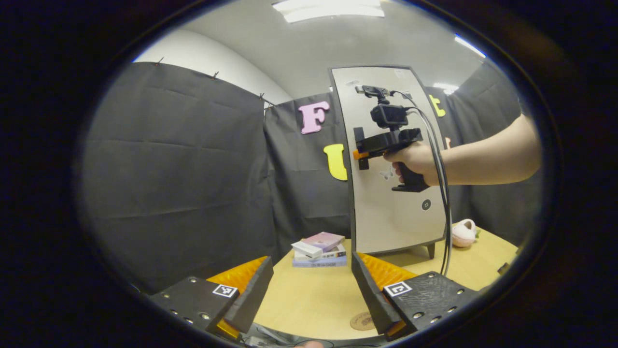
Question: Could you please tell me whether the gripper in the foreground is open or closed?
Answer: It is open.

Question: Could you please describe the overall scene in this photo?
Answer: A wooden table stands in front of black curtains decorated with colourful letters, with a small stack of books and a pale cabinet-like panel on it. A person's arm reaches in from the right, holding a black handheld device with cables. The jaws of a gripper are visible in the foreground.

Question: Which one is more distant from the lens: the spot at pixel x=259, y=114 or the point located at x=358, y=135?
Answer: the spot at pixel x=259, y=114

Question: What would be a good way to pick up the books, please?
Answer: Grip the stack firmly by opposite edges and keep it level.

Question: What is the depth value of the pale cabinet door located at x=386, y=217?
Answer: 0.491 meters

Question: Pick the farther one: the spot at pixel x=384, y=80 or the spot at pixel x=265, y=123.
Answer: the spot at pixel x=265, y=123

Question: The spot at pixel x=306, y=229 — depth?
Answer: 1.239 meters

